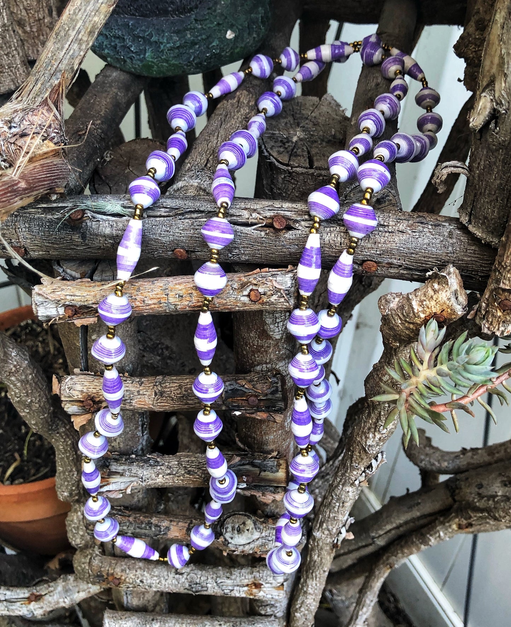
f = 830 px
### Need to know how long the wooden rung @ (x=163, y=296) is before moving on. (in inches)
4.4

